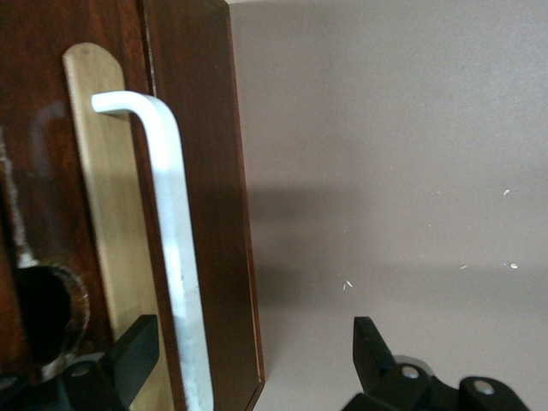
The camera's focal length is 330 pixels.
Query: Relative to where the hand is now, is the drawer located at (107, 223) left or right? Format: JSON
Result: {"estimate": "left"}
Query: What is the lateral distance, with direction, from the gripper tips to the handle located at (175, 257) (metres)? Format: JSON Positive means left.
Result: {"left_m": 0.031}
